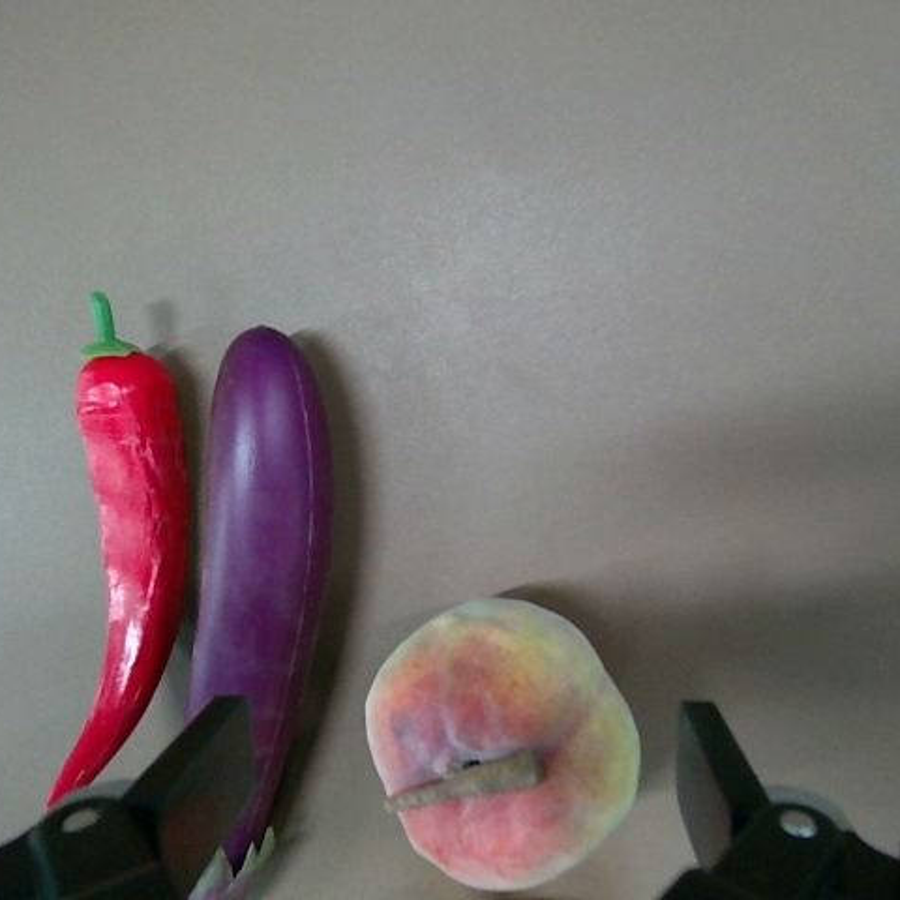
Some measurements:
Does the peach located at (501, 741) stretch wider than 100 mm?
no

the depth at the peach located at (501, 741)?
Roughly 185 mm.

